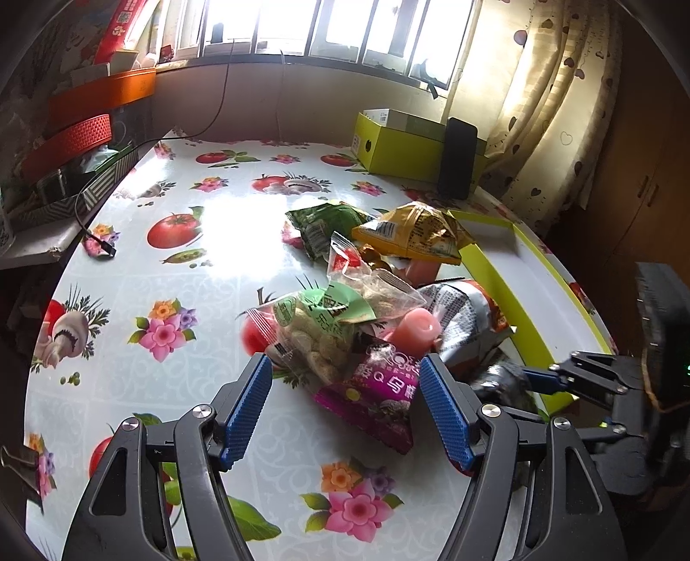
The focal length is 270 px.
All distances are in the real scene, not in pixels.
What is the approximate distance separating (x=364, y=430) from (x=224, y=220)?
0.258m

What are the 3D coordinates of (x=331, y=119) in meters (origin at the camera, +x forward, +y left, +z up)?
(0.605, 0.031, 0.454)

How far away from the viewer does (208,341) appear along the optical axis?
6.77 inches

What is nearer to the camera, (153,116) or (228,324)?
(228,324)

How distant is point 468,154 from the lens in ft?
1.423

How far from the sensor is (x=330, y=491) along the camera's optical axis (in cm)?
12.1

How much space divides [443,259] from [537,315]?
174 millimetres

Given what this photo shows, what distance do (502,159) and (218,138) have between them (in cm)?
81.4

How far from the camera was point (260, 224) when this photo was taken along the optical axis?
0.920 ft

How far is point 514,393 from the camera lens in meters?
0.143

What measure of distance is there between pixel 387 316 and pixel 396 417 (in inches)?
2.63

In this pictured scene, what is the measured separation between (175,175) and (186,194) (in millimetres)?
90

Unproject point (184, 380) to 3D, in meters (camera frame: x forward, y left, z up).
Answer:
(0.147, 0.106, -0.061)

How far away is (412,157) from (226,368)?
47.2cm

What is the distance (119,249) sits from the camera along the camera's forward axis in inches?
8.27

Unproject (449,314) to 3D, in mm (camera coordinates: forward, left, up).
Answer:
(180, -77, -18)

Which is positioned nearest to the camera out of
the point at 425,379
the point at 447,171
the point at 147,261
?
the point at 425,379

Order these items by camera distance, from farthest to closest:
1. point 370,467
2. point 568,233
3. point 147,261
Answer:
point 568,233 > point 147,261 > point 370,467

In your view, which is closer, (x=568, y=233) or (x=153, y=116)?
(x=153, y=116)

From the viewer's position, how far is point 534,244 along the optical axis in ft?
1.384

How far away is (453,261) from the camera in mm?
214

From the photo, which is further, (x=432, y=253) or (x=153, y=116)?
(x=153, y=116)

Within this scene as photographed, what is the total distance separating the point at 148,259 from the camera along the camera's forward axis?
0.693 feet
